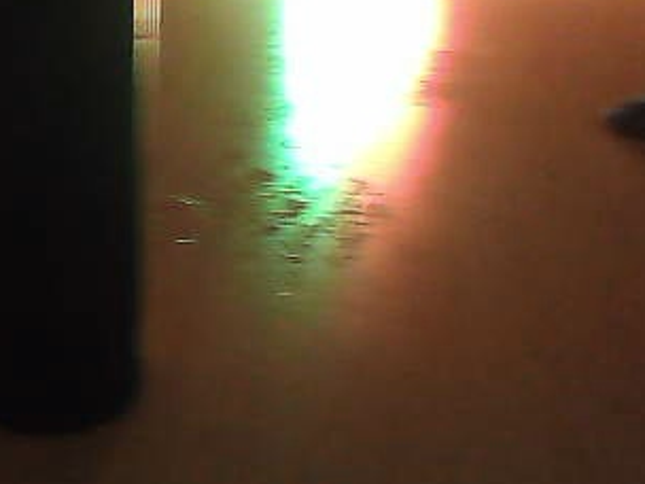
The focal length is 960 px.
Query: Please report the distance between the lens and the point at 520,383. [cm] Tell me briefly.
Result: The distance between the lens and the point at 520,383 is 39.0 centimeters.
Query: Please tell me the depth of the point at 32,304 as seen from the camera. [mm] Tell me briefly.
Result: The z-distance from the camera to the point at 32,304 is 312 millimeters.
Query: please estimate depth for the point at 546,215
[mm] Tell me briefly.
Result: The distance between the lens and the point at 546,215 is 538 millimeters.
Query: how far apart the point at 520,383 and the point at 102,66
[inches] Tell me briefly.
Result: The real-world distance between the point at 520,383 and the point at 102,66 is approximately 8.2 inches.
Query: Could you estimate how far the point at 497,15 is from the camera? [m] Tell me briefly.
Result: The depth of the point at 497,15 is 0.915 meters.
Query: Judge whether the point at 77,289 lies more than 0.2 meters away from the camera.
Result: Yes
